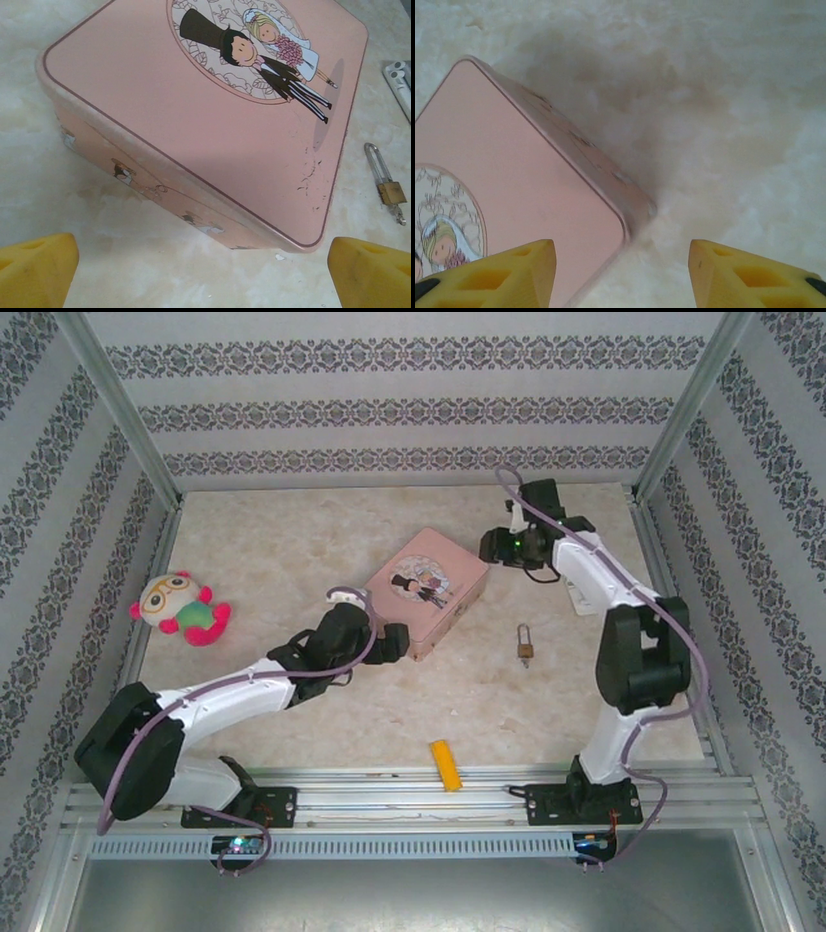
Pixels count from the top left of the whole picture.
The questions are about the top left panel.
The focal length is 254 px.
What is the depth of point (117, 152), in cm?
14.5
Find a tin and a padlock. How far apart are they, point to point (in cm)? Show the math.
Tin: at (193, 96), depth ≈ 14.3 cm
Padlock: at (390, 188), depth ≈ 29.5 cm
Difference across the image ≈ 23.9 cm
Depth difference = 29.5 - 14.3 = 15.2 cm
Total distance = √(difference across the image² + depth difference²) = √(23.9² + 15.2²) = 28.3 cm
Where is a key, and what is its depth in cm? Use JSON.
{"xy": [400, 215], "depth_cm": 30.3}
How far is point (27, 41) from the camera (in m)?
0.205
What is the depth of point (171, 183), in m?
0.144
